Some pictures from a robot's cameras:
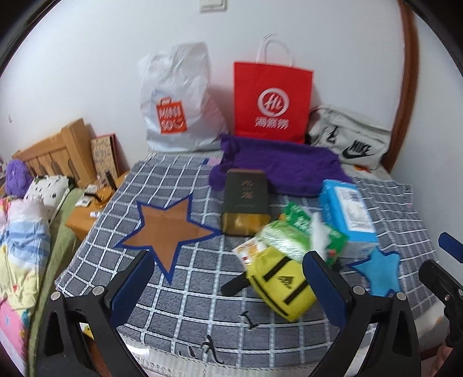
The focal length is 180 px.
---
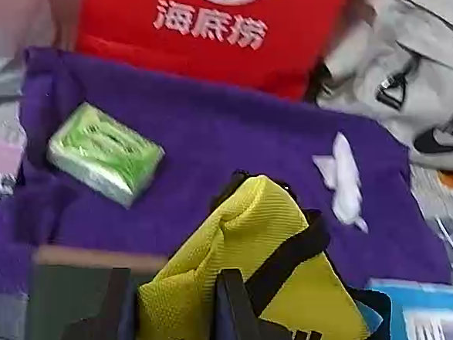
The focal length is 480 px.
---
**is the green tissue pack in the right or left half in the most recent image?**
left

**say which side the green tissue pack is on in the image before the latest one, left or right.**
right

